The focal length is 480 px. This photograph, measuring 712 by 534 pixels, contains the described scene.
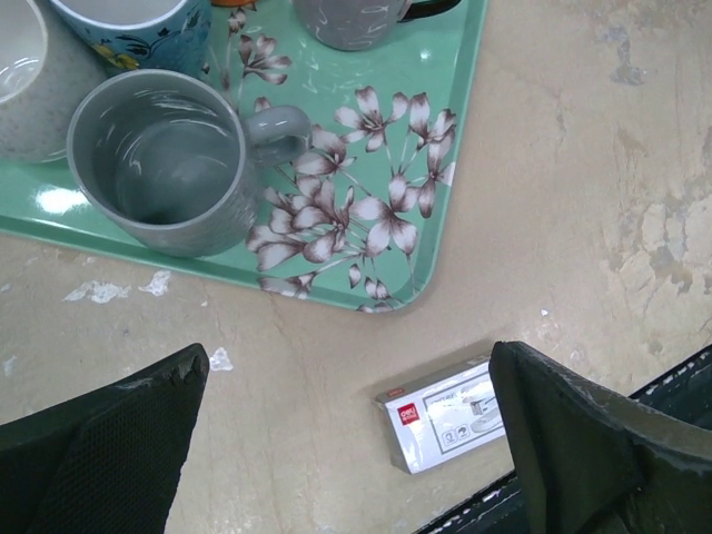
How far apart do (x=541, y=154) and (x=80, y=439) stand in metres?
0.387

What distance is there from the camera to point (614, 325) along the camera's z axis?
0.387 m

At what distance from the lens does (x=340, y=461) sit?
34.8 cm

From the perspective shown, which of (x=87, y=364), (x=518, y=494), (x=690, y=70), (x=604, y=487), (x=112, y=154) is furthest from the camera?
(x=690, y=70)

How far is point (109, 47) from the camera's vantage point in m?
0.263

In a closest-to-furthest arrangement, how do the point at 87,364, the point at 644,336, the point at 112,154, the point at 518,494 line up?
the point at 112,154, the point at 87,364, the point at 518,494, the point at 644,336

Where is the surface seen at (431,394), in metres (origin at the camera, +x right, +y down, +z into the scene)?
(0.052, 0.088, 0.326)

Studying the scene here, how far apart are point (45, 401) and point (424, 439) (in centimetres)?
25.4

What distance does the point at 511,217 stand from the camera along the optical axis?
38.3cm

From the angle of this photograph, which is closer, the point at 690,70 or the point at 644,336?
the point at 644,336

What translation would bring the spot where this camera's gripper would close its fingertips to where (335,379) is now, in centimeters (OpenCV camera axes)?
(-1.6, 5.7, 20.4)

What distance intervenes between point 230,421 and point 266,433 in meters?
0.026

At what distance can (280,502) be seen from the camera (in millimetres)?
340

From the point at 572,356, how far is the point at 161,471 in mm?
345

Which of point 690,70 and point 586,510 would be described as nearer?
point 586,510

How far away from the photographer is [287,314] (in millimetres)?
352

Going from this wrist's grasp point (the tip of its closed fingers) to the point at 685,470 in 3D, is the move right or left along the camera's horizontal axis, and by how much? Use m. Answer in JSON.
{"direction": "right", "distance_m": 0.044}

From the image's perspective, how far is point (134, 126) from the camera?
0.304m

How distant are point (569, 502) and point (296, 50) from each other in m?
0.352

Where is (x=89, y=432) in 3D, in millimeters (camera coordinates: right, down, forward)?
(-50, 31, 91)

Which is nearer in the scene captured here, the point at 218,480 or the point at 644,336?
the point at 218,480

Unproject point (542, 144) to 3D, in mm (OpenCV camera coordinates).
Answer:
(156, -103, 392)

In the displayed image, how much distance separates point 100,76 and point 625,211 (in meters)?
0.406

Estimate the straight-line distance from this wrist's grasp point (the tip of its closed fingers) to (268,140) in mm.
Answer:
206

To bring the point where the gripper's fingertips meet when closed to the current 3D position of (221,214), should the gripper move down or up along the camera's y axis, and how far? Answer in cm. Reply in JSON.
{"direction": "up", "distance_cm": 5.6}

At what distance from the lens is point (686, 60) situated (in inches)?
16.55

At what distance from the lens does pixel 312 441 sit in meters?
0.347
